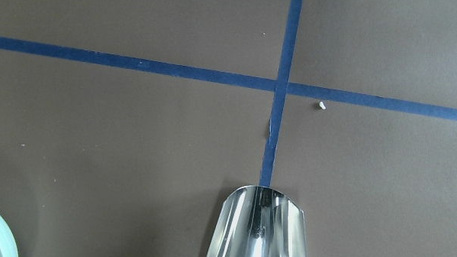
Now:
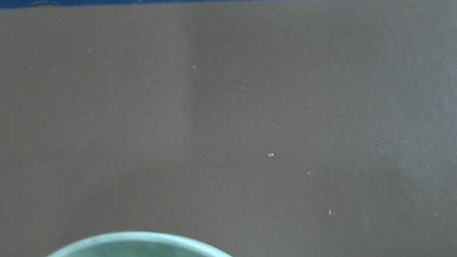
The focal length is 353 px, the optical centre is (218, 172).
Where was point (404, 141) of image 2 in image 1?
[96, 145]
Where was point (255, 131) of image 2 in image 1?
[14, 130]
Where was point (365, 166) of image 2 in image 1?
[75, 156]
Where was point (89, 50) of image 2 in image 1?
out of view
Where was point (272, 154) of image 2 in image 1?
[24, 145]
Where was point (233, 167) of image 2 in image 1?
[0, 150]
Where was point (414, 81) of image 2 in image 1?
[103, 113]
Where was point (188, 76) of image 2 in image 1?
out of view
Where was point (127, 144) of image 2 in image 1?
out of view
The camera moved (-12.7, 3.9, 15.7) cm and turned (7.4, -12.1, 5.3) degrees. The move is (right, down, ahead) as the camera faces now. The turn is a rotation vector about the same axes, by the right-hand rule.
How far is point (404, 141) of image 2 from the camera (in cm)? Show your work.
Same point in image 1: (96, 145)
Lens distortion: small
With the camera's turn undone = (96, 145) rotated by (-7.4, 12.1, -5.3) degrees = (175, 198)
Parallax in x = 175 - 404 = -229 px
Pixels from centre = 175 - 218 = -43 px
Depth = (focal length · move right - pixels from centre · move ahead) / parallax = (353 · (-12.7) - (-43) · 15.7) / (-229) = (-4483.1 - (-675.1)) / (-229) = -3808 / (-229) = 16.6 cm
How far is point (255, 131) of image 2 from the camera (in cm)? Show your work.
Same point in image 1: (14, 130)
Lens distortion: small
With the camera's turn undone = (14, 130) rotated by (-7.4, 12.1, -5.3) degrees = (104, 192)
Parallax in x = 104 - 255 = -151 px
Pixels from centre = 104 - 218 = -114 px
Depth = (focal length · move right - pixels from centre · move ahead) / parallax = (353 · (-12.7) - (-114) · 15.7) / (-151) = (-4483.1 - (-1789.8)) / (-151) = -2693.3 / (-151) = 17.8 cm
